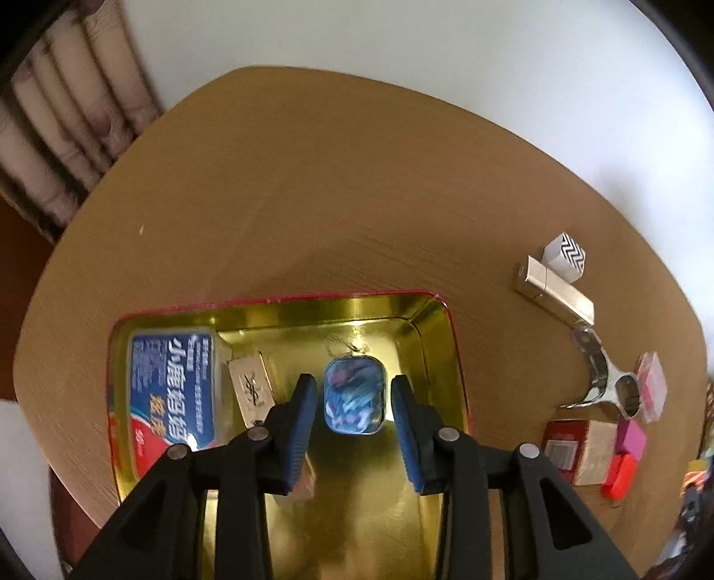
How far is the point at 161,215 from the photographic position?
0.199 meters

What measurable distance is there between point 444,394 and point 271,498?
0.127m

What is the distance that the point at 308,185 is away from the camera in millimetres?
212

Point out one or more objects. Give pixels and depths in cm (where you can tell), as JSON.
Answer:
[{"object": "small beige box", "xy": [252, 388], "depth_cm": 13.8}, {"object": "metal clip", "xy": [603, 379]}, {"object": "blue patterned pouch", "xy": [355, 404], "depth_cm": 11.1}, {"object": "silver bar", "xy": [556, 297], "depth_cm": 17.6}, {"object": "gold tin", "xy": [357, 308], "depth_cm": 15.4}, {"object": "zigzag-patterned cube", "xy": [565, 257], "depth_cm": 17.4}]

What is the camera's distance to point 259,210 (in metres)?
0.203

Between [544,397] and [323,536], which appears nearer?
[323,536]

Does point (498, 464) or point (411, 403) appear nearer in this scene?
point (498, 464)

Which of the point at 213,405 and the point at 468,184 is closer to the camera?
the point at 213,405

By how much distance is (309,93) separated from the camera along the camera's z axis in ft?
0.860

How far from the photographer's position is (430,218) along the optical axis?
20.8cm

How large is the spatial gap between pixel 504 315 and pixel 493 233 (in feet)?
0.239

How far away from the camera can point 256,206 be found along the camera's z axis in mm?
204

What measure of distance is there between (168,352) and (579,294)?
0.298 meters

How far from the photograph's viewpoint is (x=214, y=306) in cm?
13.0

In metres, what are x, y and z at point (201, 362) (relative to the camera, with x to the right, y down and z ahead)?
(-0.078, 0.029, 0.124)

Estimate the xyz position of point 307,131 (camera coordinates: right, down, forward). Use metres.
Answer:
(-0.046, -0.176, 0.236)

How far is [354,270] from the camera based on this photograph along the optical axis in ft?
0.626

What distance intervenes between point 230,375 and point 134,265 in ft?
0.490
